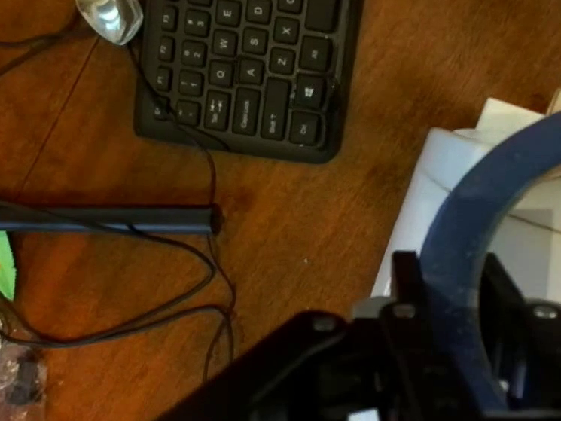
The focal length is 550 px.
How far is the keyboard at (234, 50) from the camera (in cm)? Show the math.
Real span ≈ 13.5 cm
Edge pixels: (142, 43), (352, 61)
Apparent span = √((352 − 142)² + (61 − 43)²) = 211 px
Depth = focal length × real span / apparent span = 550 × 13.5 / 211 = 35.2 cm
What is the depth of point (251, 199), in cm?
39.2
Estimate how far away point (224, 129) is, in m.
0.36
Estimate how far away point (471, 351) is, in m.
0.15
